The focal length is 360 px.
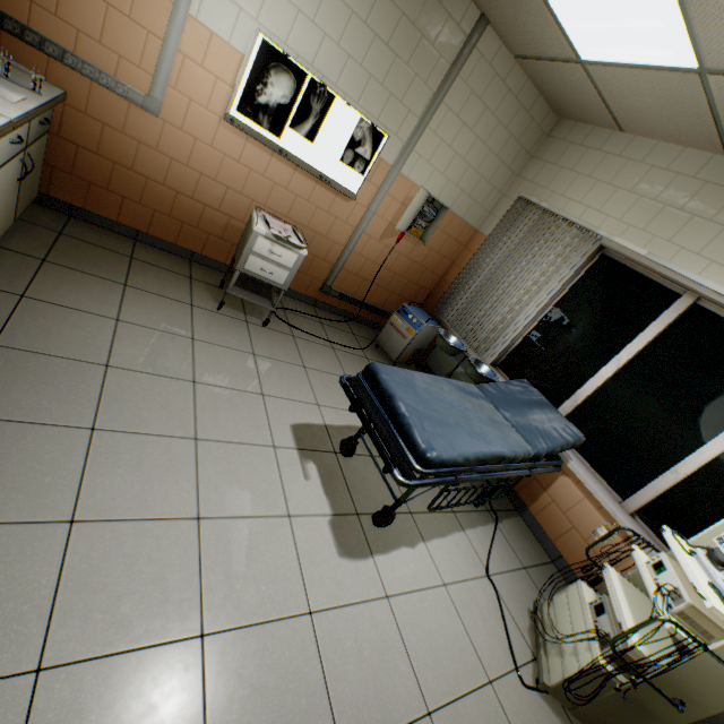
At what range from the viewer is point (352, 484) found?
2.56 m

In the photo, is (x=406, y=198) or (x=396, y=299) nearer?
(x=406, y=198)

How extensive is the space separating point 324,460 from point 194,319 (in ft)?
5.30

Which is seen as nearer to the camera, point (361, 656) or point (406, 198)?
point (361, 656)

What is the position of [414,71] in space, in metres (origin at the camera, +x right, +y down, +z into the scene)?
(0.50, -2.73, 3.41)

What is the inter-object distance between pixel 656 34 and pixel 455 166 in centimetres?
205

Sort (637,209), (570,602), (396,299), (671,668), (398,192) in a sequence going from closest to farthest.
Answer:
(671,668) → (570,602) → (637,209) → (398,192) → (396,299)

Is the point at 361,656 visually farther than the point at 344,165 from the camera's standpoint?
No

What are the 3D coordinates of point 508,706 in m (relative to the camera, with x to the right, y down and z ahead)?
(0.78, 1.83, 1.93)

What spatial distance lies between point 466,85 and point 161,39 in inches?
108

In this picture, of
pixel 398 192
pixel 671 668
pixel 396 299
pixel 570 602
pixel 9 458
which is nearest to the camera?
pixel 9 458

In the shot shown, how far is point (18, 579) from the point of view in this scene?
4.19 feet

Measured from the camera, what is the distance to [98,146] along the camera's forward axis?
2.98 m

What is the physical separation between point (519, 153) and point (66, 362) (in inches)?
193

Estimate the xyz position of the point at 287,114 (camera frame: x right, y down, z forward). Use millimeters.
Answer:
(-655, -2186, 3201)

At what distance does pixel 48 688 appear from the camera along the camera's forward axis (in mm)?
1128

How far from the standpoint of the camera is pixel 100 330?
2365mm

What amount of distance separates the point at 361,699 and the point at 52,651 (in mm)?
1203

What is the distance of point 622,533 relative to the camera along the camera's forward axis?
9.43 feet

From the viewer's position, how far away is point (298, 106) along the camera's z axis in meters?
3.19

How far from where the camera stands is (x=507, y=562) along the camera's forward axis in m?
2.84

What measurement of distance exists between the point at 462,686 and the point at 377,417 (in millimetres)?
1437

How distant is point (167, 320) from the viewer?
283 centimetres
